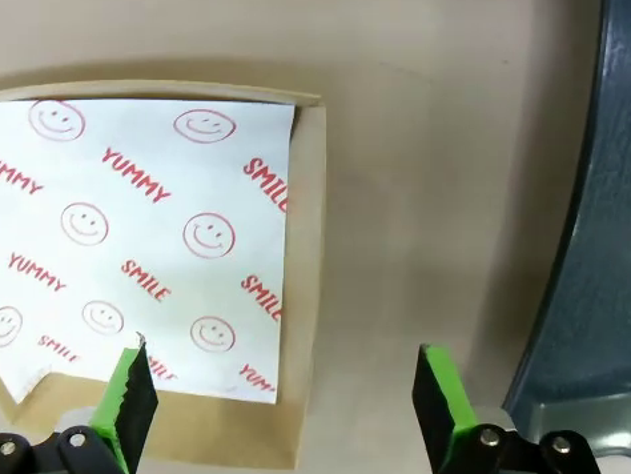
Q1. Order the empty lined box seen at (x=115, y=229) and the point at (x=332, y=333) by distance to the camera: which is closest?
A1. Going with the empty lined box seen at (x=115, y=229).

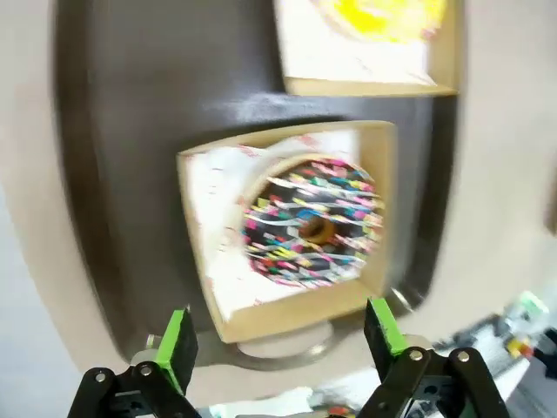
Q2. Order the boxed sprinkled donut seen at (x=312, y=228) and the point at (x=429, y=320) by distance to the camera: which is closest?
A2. Going with the boxed sprinkled donut seen at (x=312, y=228).

